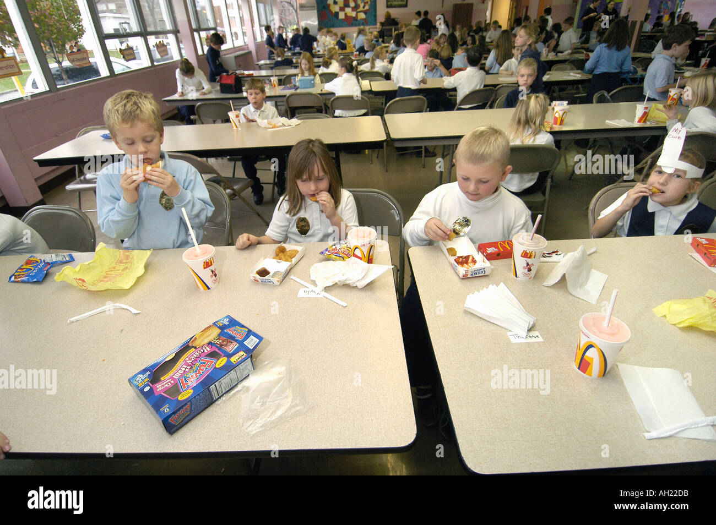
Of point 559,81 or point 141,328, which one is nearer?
point 141,328

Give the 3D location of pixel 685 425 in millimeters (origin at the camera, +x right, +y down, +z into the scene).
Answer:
(671, 333, 731)

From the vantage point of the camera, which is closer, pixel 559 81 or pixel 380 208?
pixel 380 208

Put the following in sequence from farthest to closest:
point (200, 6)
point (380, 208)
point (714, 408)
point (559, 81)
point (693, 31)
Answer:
1. point (200, 6)
2. point (559, 81)
3. point (693, 31)
4. point (380, 208)
5. point (714, 408)

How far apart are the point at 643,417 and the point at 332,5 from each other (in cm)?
1738

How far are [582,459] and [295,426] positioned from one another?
22.9 inches

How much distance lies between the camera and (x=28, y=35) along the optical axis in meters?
4.07

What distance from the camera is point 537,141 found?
255 cm

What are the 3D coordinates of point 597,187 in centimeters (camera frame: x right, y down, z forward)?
(247, -77, 369)

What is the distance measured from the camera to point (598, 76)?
445 centimetres

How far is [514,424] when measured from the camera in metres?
0.76

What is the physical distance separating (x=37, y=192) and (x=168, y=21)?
5.58 meters

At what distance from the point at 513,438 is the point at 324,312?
605 mm

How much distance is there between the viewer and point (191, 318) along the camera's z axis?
110 cm

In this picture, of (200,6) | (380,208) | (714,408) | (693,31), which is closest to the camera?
(714,408)

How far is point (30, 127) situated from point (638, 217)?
5624mm

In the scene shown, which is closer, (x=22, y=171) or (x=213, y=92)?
(x=22, y=171)

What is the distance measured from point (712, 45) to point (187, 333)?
9055 mm

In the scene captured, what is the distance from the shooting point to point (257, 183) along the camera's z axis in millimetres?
3746

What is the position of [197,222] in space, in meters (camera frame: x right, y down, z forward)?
(-0.73, -0.18, 1.63)

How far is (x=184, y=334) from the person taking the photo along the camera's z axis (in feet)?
3.42

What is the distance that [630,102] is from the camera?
3.73 meters

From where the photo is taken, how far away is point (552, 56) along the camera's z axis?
682 cm
